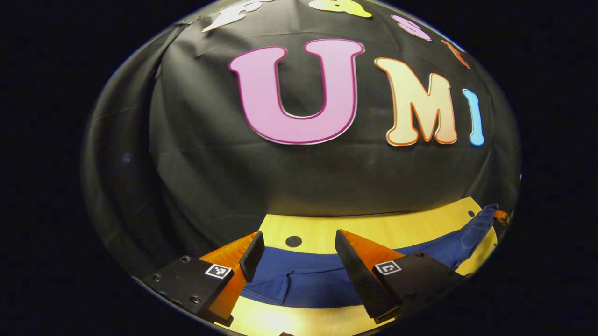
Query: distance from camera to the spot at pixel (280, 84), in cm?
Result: About 29.0cm.
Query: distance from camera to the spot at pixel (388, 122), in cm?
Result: About 30.2cm.
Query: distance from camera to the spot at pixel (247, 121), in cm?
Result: About 35.3cm.
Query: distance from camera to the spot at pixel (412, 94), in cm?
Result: About 25.2cm.
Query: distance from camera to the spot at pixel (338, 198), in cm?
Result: About 45.6cm.
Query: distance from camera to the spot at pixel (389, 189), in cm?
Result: About 40.8cm.
